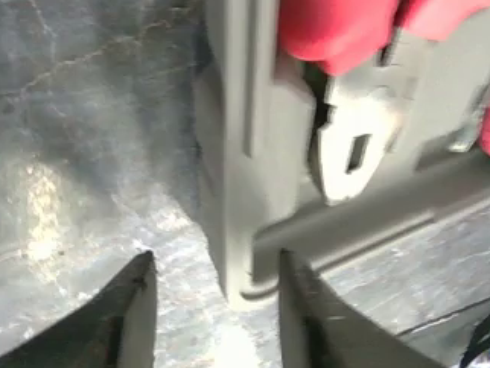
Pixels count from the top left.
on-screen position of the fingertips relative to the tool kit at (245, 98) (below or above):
below
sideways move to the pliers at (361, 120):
1.3 inches to the right
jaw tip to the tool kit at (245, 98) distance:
2.1 inches
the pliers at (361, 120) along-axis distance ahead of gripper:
0.8 inches
